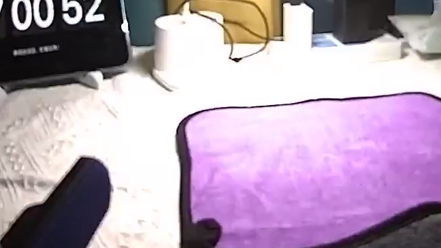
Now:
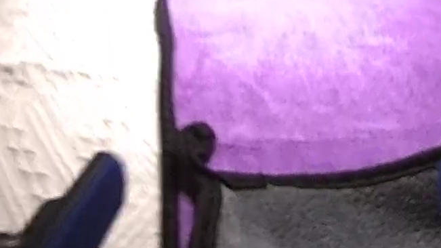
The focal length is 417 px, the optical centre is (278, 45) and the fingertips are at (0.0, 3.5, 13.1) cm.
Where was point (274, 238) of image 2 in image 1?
out of view
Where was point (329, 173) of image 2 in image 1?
out of view
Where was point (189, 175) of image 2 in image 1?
out of view
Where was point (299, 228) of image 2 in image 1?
out of view
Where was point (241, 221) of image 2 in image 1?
out of view
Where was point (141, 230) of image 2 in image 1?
out of view
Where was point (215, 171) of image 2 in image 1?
out of view
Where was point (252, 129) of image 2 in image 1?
[250, 222]
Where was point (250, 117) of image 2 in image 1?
[249, 214]
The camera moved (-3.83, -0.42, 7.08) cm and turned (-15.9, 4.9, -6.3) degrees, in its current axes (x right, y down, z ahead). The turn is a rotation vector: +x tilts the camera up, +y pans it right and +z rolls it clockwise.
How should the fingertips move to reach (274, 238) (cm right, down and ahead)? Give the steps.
In image 1: out of view, so can't triangulate
Estimated depth: about 15.5 cm
Right of the camera: about -0.2 cm
Down from the camera: about 7.8 cm
From the fingertips = (right, down, depth) - fingertips = (-0.2, 7.8, 15.5) - (0.0, 3.5, 13.1) = (-0.2, 4.3, 2.4) cm
Between the fingers? no
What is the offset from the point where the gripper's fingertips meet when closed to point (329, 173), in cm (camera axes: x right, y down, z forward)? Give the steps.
In image 1: out of view, so can't triangulate
Estimated depth: about 18.5 cm
Right of the camera: about 2.4 cm
Down from the camera: about 5.9 cm
From the fingertips = (right, down, depth) - fingertips = (2.4, 5.9, 18.5) - (0.0, 3.5, 13.1) = (2.4, 2.4, 5.4) cm
Between the fingers? no
